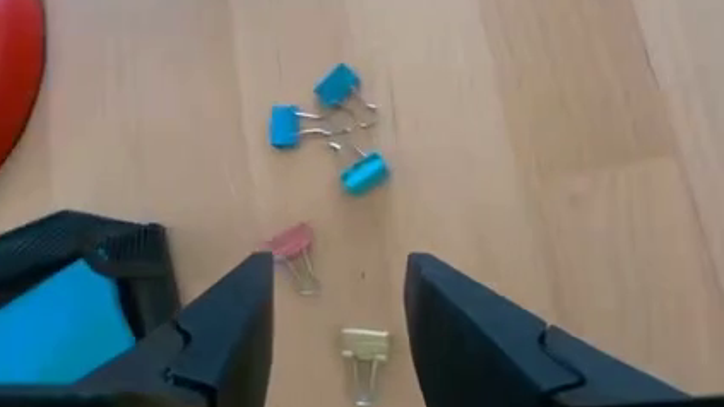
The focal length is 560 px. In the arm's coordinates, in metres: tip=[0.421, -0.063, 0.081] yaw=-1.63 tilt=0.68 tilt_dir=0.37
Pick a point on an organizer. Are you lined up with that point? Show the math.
Organizer: pixel (31, 306)
Spot straight below the gripper: (400, 303)
Error right in the picture: about -0.147 m
Error up in the picture: about 0.000 m
Picture right, in the arm's axes = (cos(yaw), sin(yaw)) = (cos(-1.63), sin(-1.63)) = (-0.059, -0.998)
Picture up, in the arm's axes = (-sin(yaw), cos(yaw)) = (0.998, -0.059)
Move = error right * picture right + error up * picture up = -0.147 * (-0.059, -0.998) + 0.000 * (0.998, -0.059) = (0.009, 0.147) m
Target = tip + move = (0.421, -0.063) + (0.009, 0.147) = (0.430, 0.084) m
Distance to move = sqrt(0.009^2 + 0.147^2) = 0.147 m
Lined up (within 0.02 m)? 0.147 >= 0.02, so no
